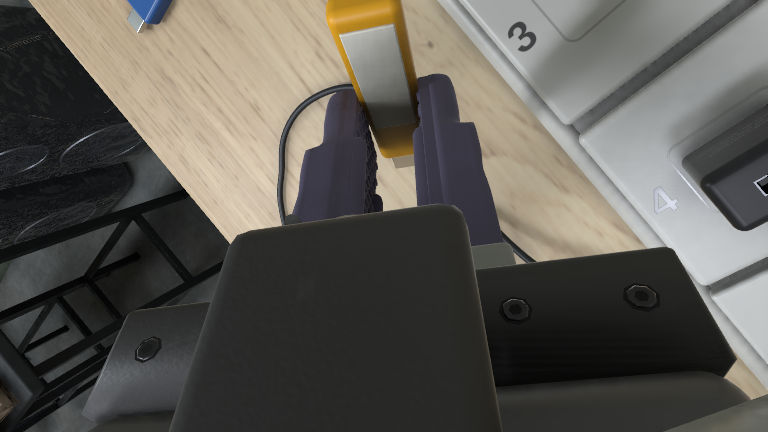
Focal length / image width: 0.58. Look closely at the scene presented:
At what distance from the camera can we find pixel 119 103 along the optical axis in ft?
1.138

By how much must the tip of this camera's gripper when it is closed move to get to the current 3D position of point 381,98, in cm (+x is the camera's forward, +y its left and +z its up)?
(-1.7, 0.5, 0.2)

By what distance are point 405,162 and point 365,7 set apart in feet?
0.270

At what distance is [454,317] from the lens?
45mm

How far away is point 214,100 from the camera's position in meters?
0.311

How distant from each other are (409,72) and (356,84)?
0.016 metres

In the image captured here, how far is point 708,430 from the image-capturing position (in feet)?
0.071

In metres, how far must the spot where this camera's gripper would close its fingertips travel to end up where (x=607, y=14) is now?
0.097

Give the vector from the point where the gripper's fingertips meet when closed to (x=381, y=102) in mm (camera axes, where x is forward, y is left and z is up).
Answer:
(-15, 5, 2)

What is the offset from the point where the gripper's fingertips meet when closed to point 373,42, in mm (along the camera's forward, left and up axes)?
(-39, 7, 11)

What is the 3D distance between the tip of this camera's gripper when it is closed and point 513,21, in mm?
78

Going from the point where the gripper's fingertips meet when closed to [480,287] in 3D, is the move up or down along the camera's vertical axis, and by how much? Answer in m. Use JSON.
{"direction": "down", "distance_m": 0.045}

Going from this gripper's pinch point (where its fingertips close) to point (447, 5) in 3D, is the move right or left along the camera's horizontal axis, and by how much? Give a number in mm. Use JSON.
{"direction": "right", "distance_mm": 25}

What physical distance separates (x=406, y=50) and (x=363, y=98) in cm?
2.3

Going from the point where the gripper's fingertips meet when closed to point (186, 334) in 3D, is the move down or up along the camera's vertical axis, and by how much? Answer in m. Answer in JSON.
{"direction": "down", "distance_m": 0.053}

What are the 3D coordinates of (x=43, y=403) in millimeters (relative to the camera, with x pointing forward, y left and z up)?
(1297, 972, -535)

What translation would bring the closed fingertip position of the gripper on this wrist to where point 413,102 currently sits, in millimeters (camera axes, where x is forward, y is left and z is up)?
(-12, -5, 2)

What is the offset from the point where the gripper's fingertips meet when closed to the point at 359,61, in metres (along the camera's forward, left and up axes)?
(-0.033, 0.010, 0.008)

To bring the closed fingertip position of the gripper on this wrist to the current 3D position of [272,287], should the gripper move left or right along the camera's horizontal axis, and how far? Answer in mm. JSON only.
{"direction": "left", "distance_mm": 17}

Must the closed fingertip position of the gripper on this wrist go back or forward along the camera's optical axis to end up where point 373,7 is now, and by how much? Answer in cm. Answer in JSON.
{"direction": "back", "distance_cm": 4.7}
